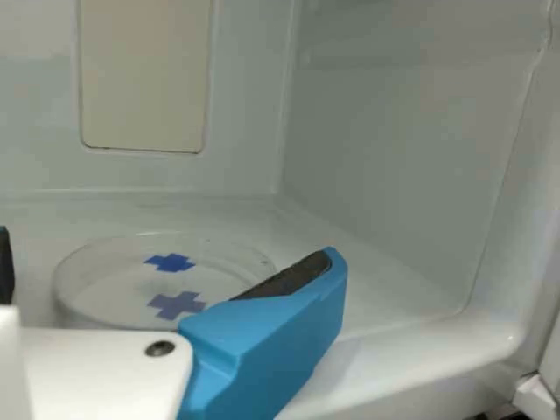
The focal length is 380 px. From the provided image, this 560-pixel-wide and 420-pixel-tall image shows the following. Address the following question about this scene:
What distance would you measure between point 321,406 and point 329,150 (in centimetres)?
22.0

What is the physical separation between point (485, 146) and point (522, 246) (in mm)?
52

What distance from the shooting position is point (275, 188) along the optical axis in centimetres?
40.0

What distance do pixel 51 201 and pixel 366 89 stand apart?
269 mm

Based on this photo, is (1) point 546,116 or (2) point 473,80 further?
(2) point 473,80

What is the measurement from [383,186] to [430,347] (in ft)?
0.378

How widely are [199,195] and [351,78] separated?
0.182 metres

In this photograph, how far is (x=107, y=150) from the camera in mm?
334

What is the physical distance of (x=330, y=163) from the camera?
1.044ft

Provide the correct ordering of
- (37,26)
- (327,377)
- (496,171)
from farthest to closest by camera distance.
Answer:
(37,26) > (496,171) > (327,377)

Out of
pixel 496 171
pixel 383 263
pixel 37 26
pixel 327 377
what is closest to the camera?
pixel 327 377

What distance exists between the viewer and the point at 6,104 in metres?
0.298

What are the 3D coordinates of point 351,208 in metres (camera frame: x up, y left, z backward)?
(0.001, -0.052, -0.295)

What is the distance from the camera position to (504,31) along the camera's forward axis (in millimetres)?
185

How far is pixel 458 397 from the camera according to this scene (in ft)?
0.575

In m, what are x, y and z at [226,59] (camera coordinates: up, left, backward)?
(0.137, 0.052, -0.349)

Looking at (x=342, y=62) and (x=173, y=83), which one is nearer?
(x=342, y=62)

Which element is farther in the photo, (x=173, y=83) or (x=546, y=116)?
(x=173, y=83)

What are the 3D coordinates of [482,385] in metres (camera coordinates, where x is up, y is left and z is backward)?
(-0.083, -0.093, -0.181)

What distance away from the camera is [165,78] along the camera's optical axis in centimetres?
33.5

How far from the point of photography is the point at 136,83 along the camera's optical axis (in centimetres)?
32.8

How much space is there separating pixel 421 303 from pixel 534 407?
0.226 feet

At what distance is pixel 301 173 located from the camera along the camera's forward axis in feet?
1.180
